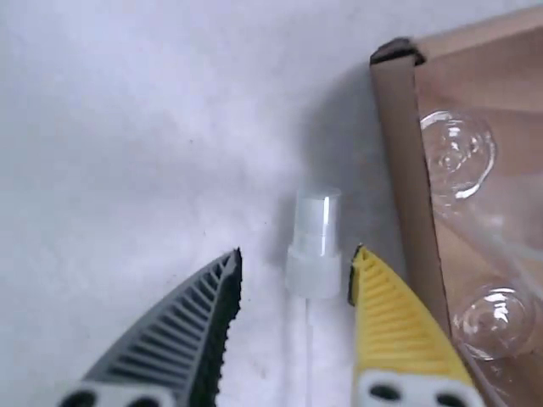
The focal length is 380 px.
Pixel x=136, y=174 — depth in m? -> Around 0.173 m.
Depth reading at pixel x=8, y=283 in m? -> Around 0.187 m.
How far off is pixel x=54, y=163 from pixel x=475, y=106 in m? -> Around 0.187 m.
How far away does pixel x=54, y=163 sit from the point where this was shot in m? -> Around 0.173 m.
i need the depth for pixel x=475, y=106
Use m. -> Around 0.165 m.
